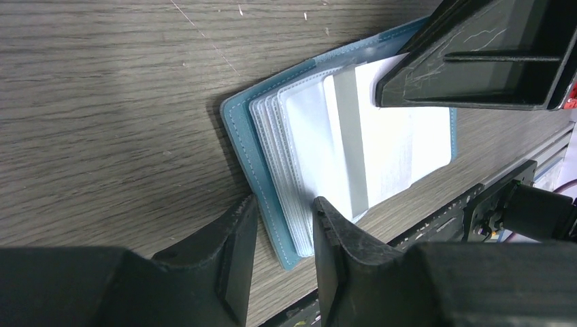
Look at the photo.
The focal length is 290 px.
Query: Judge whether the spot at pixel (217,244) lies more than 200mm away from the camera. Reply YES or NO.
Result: NO
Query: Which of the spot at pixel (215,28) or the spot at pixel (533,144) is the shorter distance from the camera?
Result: The spot at pixel (215,28)
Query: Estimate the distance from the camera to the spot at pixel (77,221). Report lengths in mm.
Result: 107mm
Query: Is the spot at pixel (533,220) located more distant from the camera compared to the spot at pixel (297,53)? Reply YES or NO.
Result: YES
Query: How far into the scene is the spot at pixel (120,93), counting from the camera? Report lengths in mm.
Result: 104mm
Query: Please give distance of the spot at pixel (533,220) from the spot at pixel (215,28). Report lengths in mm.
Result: 408mm
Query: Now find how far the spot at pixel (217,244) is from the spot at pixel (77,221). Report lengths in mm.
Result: 63mm
